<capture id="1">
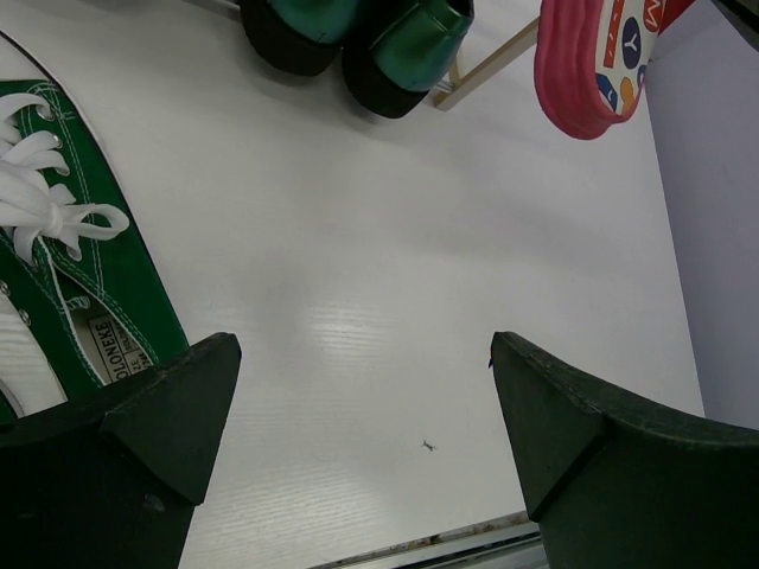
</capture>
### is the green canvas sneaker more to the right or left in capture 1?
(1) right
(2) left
2

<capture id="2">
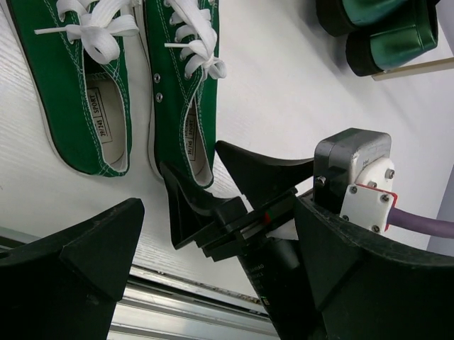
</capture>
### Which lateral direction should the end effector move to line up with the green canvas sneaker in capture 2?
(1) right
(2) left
2

